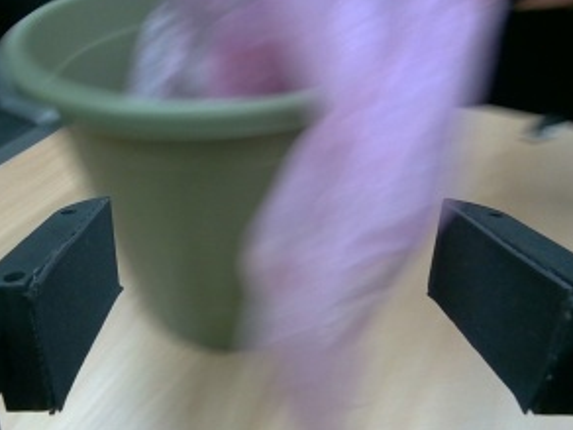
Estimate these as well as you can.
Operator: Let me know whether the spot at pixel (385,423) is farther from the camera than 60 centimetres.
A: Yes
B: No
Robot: B: No
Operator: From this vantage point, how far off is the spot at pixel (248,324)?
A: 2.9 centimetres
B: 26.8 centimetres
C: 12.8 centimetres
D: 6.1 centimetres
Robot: B: 26.8 centimetres
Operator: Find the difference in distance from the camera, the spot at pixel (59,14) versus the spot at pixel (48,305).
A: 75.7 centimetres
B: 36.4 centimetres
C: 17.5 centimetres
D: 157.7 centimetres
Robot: C: 17.5 centimetres
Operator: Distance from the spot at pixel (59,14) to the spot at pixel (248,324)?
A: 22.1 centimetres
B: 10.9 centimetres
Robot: A: 22.1 centimetres
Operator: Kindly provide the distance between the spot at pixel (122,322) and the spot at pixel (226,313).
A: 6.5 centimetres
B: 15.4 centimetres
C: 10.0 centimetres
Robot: C: 10.0 centimetres
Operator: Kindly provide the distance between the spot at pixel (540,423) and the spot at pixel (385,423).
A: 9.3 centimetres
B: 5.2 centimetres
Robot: A: 9.3 centimetres
